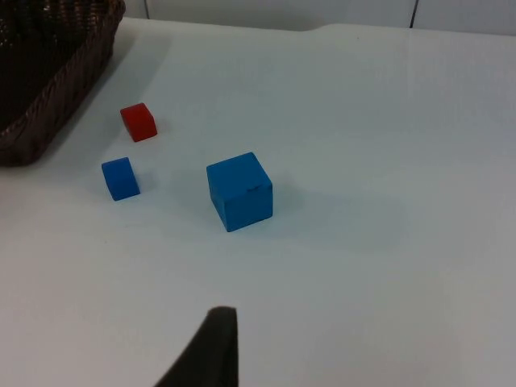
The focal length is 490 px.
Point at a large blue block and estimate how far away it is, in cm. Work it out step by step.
Position in the image: (239, 191)
Edges: (230, 158), (252, 224)
Span in the image = sqrt((252 - 230)^2 + (224 - 158)^2) = 70 px
Physical span ≈ 6.8 cm
Distance = focal length * physical span / span in the image = 490 * 6.8 / 70 = 47.6 cm
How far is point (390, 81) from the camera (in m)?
0.638
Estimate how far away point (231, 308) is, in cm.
41.7
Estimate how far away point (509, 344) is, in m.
0.403
